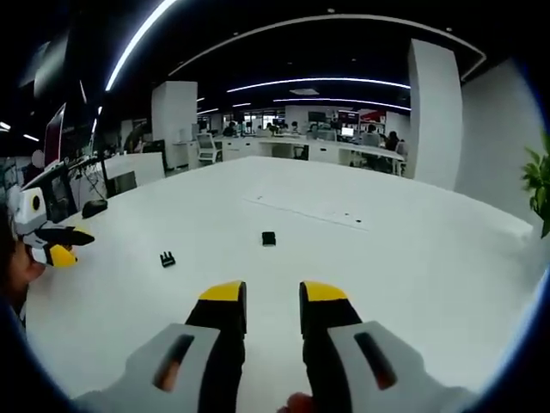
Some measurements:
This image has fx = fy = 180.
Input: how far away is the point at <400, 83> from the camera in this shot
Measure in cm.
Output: 273.9
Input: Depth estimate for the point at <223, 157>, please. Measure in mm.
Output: 3124
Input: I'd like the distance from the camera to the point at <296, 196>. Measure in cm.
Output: 46.8
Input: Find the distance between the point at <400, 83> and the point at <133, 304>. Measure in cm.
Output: 505.6
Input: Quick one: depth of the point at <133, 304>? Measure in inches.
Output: 5.5
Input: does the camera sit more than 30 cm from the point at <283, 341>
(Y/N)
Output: N
